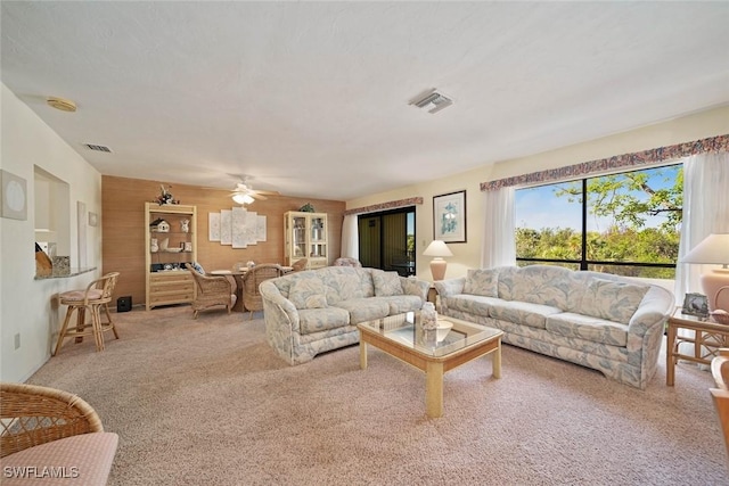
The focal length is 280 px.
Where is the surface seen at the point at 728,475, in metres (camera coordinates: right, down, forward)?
(1.65, 1.05, 1.27)

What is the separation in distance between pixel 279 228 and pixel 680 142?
6445 millimetres

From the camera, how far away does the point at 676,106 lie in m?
2.52

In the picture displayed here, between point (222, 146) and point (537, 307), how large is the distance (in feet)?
13.3

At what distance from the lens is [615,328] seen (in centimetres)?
231

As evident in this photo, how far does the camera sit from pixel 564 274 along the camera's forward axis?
10.6ft

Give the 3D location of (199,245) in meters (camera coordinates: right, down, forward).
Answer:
(-3.34, 0.05, 5.68)

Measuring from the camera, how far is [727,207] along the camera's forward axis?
249 centimetres

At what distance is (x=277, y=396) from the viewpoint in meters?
2.10

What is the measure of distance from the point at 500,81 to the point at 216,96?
7.22 ft

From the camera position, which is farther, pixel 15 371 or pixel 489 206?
pixel 489 206

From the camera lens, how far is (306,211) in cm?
668

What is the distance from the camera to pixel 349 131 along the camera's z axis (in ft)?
9.77

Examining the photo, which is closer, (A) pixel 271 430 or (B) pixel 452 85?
(A) pixel 271 430

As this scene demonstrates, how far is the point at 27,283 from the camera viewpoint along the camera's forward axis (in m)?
2.41

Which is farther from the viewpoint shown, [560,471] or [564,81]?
[564,81]

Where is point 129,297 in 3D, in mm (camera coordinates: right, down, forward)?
(-4006, 931, 4773)

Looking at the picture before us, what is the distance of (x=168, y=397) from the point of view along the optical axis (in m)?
2.09

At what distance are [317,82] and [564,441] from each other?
2.82 m

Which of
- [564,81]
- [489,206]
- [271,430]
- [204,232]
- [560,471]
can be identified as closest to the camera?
[560,471]

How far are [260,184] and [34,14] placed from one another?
13.7 feet

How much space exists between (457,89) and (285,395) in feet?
8.84

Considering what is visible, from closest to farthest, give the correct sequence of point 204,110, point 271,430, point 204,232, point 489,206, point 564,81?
point 271,430, point 564,81, point 204,110, point 489,206, point 204,232
